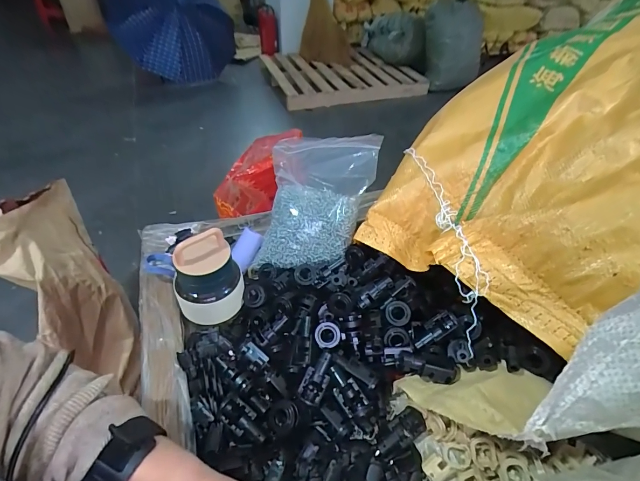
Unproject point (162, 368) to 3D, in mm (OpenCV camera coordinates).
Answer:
(-172, 140, 371)

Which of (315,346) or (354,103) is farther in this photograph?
(354,103)

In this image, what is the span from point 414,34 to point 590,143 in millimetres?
2475

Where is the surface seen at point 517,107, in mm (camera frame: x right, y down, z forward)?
(249, -168, 427)

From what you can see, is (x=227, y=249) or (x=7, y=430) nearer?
(x=7, y=430)

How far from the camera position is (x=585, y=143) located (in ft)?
1.251

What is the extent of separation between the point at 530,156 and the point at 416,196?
14.6 centimetres

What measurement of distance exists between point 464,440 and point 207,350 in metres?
0.280

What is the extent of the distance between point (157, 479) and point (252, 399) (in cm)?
12.1

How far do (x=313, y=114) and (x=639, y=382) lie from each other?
275.6cm

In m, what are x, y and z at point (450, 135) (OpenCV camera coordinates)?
(0.169, -0.136, 0.437)

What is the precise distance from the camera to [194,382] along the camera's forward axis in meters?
0.357

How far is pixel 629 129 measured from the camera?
0.360 metres

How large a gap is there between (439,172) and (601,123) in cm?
17.8

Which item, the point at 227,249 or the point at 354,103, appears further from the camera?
the point at 354,103

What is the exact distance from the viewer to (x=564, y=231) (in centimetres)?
33.7

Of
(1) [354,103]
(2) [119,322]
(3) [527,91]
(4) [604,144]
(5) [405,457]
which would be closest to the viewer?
(5) [405,457]

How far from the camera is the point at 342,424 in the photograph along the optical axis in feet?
1.081

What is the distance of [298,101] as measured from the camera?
2.617 m

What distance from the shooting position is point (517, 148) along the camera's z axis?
0.410 m

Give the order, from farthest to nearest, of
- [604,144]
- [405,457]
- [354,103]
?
[354,103] > [604,144] > [405,457]

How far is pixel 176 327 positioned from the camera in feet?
1.333

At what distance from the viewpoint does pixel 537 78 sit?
0.431 m
